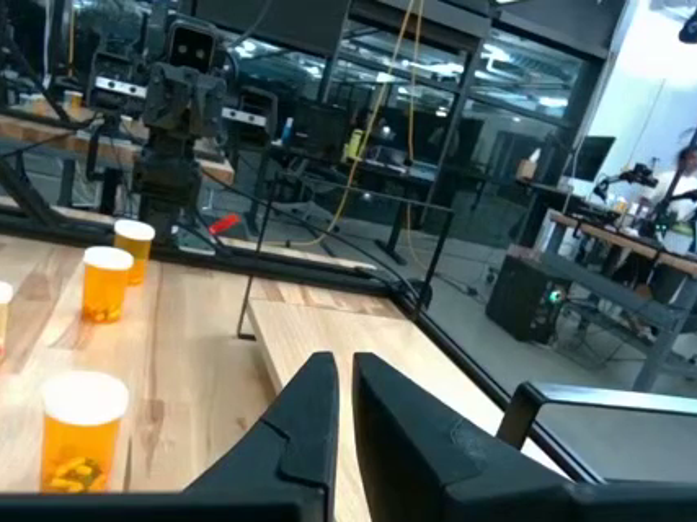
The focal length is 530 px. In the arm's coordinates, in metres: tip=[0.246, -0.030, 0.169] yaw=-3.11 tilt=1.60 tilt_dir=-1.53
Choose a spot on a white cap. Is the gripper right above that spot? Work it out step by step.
White cap: at (84, 393)
Going straight down, the gripper lands: below the picture
Error right in the picture ≈ -0.105 m
Error up in the picture ≈ 0.163 m
Picture right, in the arm's axes = (cos(yaw), sin(yaw)) = (cos(-3.11), sin(-3.11)) = (-1.000, -0.032)
Picture up, in the arm's axes = (-sin(yaw), cos(yaw)) = (0.032, -1.000)
Move = error right × picture right + error up × picture up = -0.105 × (-1.000, -0.032) + 0.163 × (0.032, -1.000) = (0.110, -0.160) m
Target = tip + move = (0.246, -0.030) + (0.110, -0.160) = (0.356, -0.190) m
Length of the move = √(0.110² + (-0.160)²) = 0.194 m
Lined up (within 0.02 m)? 0.194 ≥ 0.02, so no
